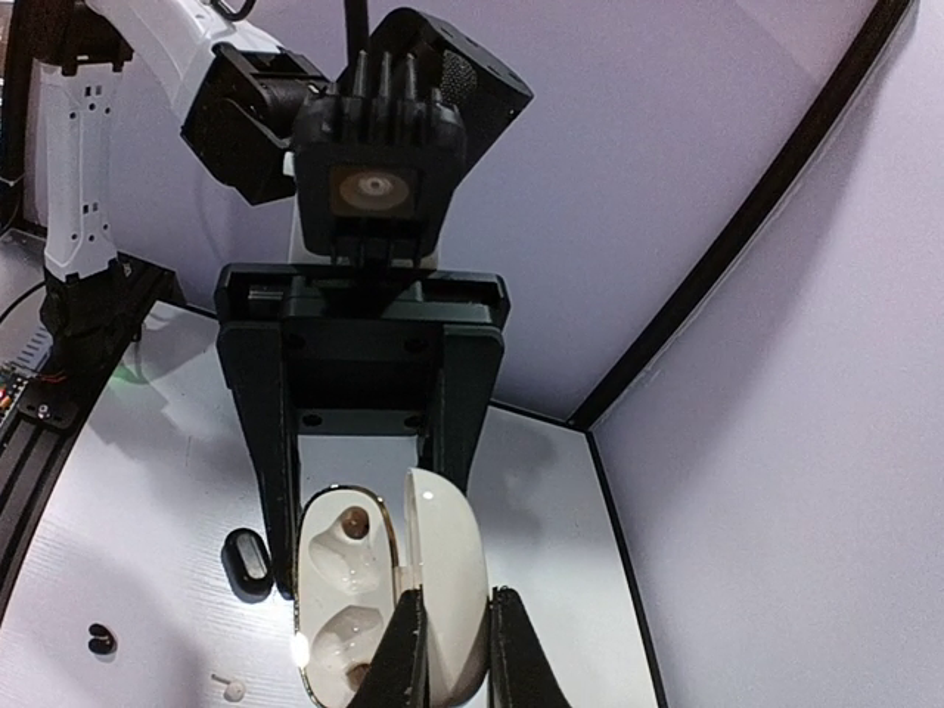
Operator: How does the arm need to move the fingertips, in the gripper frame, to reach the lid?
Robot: left by 2 mm, up by 9 mm and forward by 2 mm
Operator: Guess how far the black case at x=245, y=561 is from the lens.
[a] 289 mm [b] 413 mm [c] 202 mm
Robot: b
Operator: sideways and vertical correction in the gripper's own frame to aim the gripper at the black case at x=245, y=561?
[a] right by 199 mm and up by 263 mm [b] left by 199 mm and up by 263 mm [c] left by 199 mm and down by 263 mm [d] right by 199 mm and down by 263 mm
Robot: c
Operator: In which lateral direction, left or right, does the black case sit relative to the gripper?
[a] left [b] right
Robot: a
